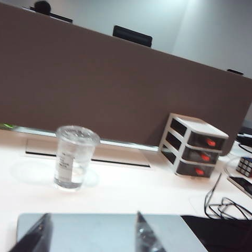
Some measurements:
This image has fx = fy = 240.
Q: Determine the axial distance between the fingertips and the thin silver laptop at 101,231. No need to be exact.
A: 20 centimetres more.
